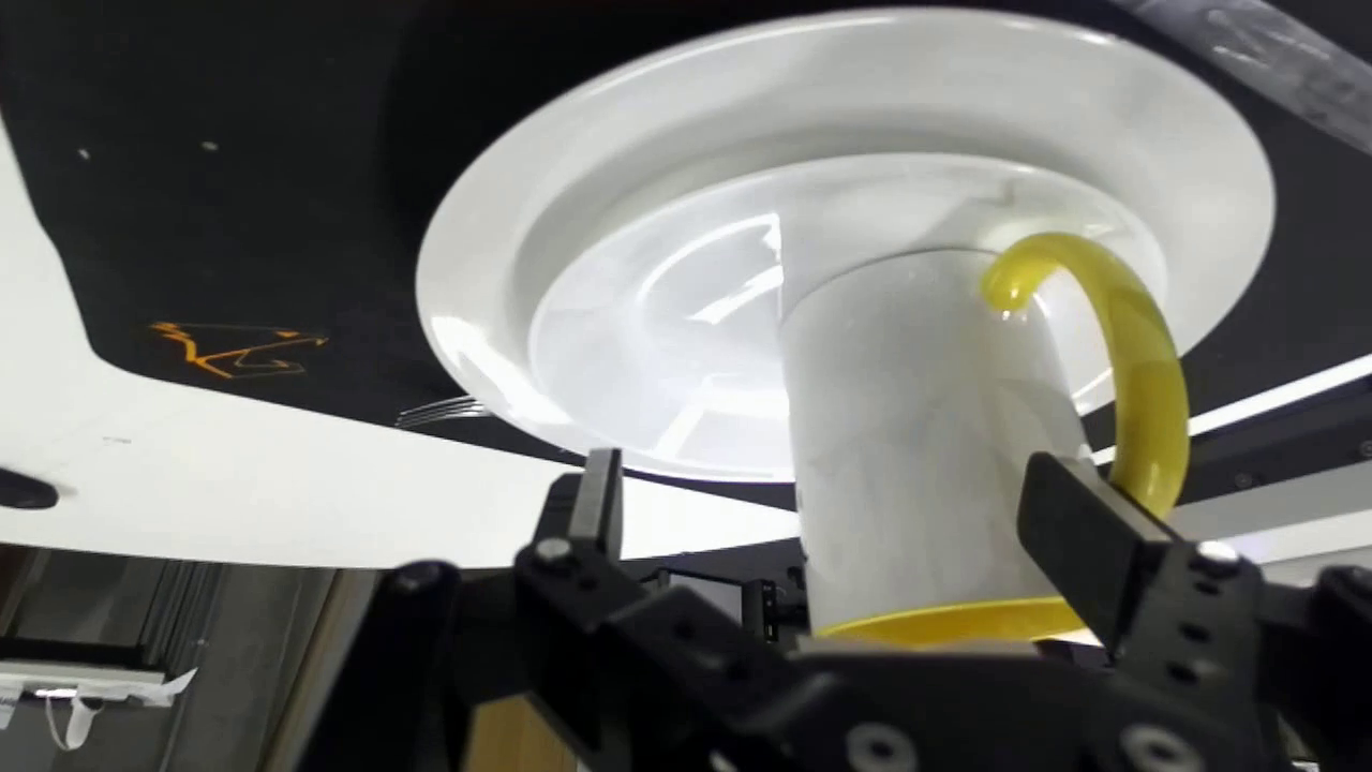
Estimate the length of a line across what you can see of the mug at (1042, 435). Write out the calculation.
Actual size ≈ 9.3 cm
Opposite edges: (795, 461), (1186, 420)
Apparent size = √((1186 − 795)² + (461 − 420)²) = 393 px
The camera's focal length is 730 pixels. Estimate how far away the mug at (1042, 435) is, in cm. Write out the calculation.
Depth = focal length × actual size ÷ apparent size = 730 × 9.3 ÷ 393 = 17.3 cm
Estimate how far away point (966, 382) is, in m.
0.19
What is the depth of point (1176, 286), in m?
0.20
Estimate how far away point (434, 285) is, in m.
0.20
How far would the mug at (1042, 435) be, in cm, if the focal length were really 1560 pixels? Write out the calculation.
Depth = focal length × actual size ÷ apparent size = 1560 × 9.3 ÷ 393 = 36.9 cm
